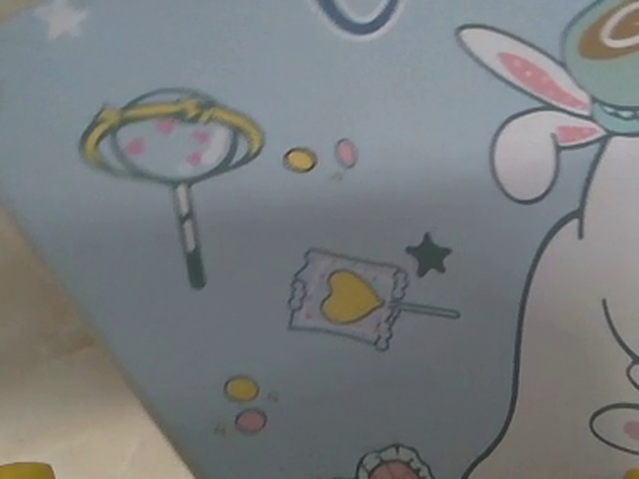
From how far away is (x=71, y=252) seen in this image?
8.5cm

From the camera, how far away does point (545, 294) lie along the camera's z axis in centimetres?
9.4

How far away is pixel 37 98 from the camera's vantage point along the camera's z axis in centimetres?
8.8

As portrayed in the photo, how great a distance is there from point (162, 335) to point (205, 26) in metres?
0.042

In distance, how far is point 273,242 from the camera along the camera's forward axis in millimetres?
89

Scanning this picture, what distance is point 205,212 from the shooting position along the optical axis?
0.088m

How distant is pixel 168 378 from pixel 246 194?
0.026 meters

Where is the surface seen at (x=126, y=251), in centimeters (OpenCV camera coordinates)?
(-2.5, 0.2, 8.6)

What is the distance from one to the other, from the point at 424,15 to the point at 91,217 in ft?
0.177

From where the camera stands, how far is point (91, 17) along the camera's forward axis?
0.297ft

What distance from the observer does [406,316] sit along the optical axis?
0.091 meters

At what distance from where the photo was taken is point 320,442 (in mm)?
87

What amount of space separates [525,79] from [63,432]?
12.2 centimetres

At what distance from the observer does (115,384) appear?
15.2 centimetres

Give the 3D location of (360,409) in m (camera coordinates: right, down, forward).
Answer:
(0.006, 0.023, 0.089)

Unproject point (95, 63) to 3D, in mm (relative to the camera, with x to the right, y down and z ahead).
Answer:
(-30, -24, 89)

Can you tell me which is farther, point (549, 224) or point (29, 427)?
point (29, 427)

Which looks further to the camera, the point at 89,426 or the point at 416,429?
the point at 89,426

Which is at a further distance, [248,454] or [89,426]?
[89,426]

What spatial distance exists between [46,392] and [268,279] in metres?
0.087

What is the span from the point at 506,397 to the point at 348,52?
5.3 centimetres
